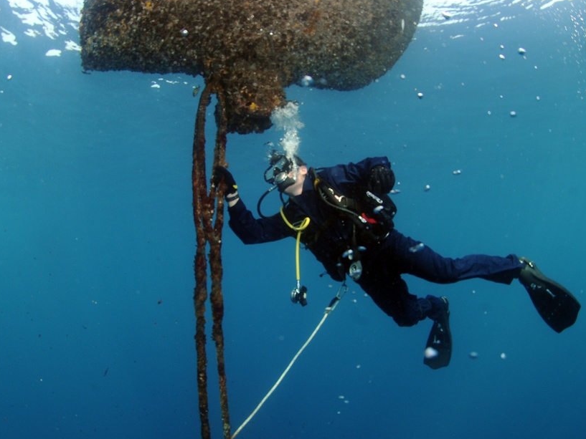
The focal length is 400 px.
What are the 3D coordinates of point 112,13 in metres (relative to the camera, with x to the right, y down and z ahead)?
(-2.32, -2.65, 5.05)

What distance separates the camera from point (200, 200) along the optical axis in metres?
4.18

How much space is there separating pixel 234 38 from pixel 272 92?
80cm

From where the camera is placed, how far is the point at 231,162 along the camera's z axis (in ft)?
70.7

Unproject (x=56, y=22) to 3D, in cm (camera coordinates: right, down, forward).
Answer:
(-621, -518, 1024)

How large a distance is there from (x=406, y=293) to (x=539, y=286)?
1.91m

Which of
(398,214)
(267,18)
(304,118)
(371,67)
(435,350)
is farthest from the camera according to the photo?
(398,214)

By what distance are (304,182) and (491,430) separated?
71.9 feet

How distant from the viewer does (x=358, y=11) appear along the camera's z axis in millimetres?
5454

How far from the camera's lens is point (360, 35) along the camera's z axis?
5.69 metres

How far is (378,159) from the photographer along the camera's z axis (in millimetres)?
5018

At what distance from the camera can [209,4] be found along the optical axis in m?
4.82

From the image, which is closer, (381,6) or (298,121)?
(381,6)

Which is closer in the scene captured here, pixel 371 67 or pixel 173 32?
pixel 173 32

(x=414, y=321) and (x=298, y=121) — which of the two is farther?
(x=298, y=121)

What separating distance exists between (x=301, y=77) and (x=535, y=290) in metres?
4.39

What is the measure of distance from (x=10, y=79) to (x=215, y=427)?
53.6 ft

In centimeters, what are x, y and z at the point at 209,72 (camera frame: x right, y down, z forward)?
(-110, -192, 519)

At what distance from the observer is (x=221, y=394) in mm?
3856

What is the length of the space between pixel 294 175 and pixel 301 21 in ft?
6.43

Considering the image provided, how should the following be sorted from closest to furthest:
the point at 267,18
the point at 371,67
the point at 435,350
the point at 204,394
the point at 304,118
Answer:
the point at 204,394 → the point at 267,18 → the point at 371,67 → the point at 435,350 → the point at 304,118

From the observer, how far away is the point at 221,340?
12.9ft

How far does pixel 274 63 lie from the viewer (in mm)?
5270
